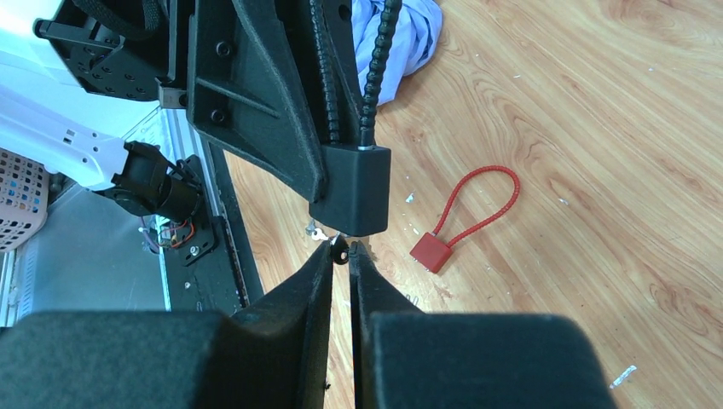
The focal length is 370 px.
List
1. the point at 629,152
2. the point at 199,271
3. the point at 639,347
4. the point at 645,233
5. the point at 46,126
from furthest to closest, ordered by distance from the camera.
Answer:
the point at 199,271, the point at 46,126, the point at 629,152, the point at 645,233, the point at 639,347

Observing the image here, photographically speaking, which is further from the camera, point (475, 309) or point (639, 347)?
point (475, 309)

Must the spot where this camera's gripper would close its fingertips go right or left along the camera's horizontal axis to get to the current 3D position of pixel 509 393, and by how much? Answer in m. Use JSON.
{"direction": "right", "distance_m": 0.018}

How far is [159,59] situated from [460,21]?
15.97 inches

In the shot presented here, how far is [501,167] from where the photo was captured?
0.396m

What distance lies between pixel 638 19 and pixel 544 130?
15.8 cm

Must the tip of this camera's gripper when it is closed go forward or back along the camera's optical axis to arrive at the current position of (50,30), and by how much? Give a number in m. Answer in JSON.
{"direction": "forward", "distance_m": 0.081}

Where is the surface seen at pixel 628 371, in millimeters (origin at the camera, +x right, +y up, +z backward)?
(217, -136, -291)

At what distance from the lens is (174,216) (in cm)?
56.1

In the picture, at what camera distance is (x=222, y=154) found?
0.633 metres

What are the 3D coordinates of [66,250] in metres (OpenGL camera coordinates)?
(-0.586, -0.098, -0.728)

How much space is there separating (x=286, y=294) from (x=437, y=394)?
6.5 centimetres

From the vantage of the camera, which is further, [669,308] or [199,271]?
[199,271]

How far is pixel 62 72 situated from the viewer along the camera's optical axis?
0.843ft

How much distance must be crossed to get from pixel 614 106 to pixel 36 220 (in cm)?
104.5

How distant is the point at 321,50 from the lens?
0.152 metres

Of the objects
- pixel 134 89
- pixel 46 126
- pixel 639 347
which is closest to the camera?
pixel 134 89

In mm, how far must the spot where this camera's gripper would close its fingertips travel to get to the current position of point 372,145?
46

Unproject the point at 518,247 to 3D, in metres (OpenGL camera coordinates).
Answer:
(0.159, -0.045, -0.362)

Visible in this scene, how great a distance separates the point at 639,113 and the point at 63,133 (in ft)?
2.008

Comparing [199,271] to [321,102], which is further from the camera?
[199,271]

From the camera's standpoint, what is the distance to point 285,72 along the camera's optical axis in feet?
0.448

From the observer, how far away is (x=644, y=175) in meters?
0.337

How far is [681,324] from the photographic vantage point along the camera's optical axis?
28.8 cm

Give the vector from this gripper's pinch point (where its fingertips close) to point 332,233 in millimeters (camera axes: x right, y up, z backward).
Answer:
(-27, -19, -316)

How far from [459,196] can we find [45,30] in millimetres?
373

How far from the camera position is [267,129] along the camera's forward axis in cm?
15.1
